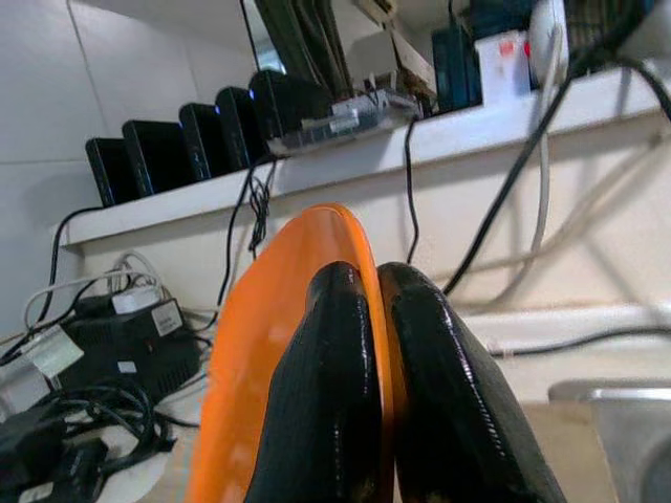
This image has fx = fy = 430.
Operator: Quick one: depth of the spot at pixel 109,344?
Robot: Around 50.1 centimeters.
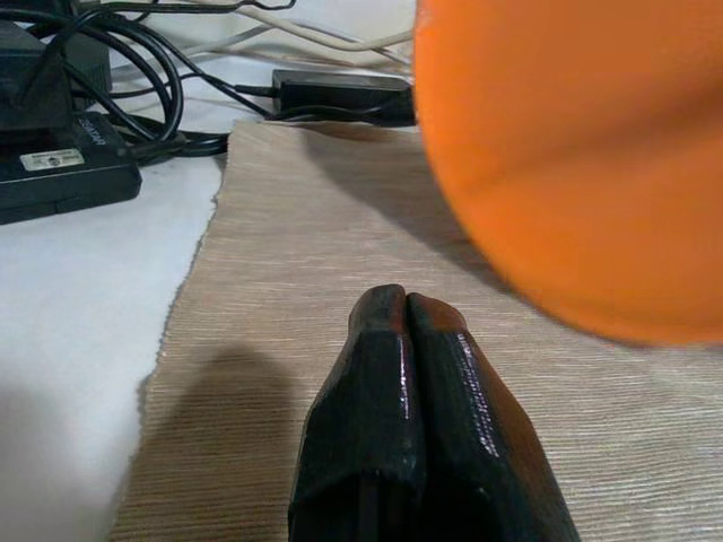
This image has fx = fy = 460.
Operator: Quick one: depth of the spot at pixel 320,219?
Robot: Around 25.5 centimeters.
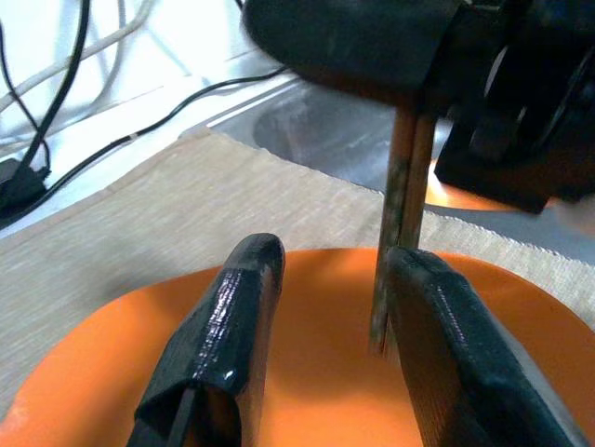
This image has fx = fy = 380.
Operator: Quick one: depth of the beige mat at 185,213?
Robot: Around 30.3 centimeters.
